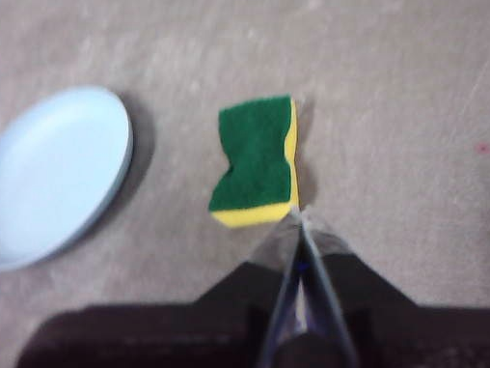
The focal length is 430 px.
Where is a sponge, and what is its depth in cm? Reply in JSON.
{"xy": [257, 191], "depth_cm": 32.2}
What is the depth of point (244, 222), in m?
0.332
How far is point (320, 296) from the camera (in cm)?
9.4
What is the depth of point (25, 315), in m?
0.373
